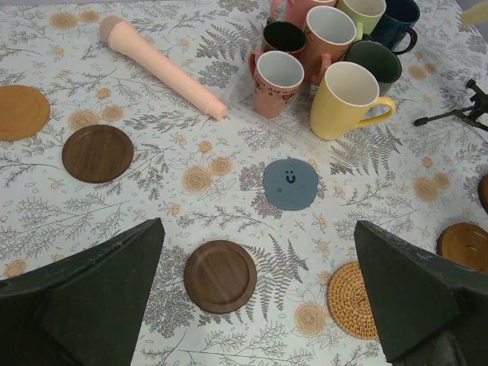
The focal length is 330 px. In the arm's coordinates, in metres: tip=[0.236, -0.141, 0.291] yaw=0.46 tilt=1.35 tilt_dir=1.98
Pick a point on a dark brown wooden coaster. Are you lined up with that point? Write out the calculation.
Dark brown wooden coaster: pixel (221, 267)
Spot straight below the gripper: (212, 304)
Gap right in the image ~ 0.008 m
Gap up in the image ~ 0.044 m
Image right, in the arm's axes = (cos(yaw), sin(yaw)) = (cos(0.46), sin(0.46)) = (0.896, 0.444)
Image up, in the arm's axes = (-sin(yaw), cos(yaw)) = (-0.444, 0.896)
Move = gap right * image right + gap up * image up = 0.008 * (0.896, 0.444) + 0.044 * (-0.444, 0.896) = (-0.012, 0.043) m
New position = tip + move = (0.236, -0.141) + (-0.012, 0.043) = (0.224, -0.098) m
Length of the move = sqrt((-0.012)**2 + 0.043**2) = 0.045 m
Lined up (within 0.02 m)? 0.045 >= 0.02, so no
